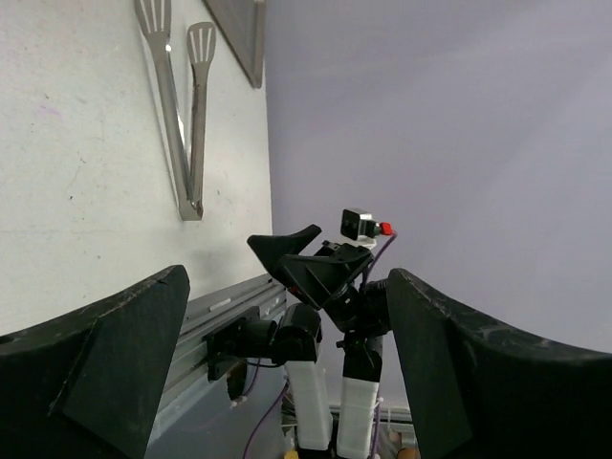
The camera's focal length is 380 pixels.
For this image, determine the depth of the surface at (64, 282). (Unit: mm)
303 mm or so.

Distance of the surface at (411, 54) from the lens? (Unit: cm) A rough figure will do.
Approximately 82 cm.

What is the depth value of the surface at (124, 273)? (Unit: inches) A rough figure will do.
15 in.

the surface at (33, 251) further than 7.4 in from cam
yes

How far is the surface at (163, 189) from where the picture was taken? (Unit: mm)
That's 443 mm.

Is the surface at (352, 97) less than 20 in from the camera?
no

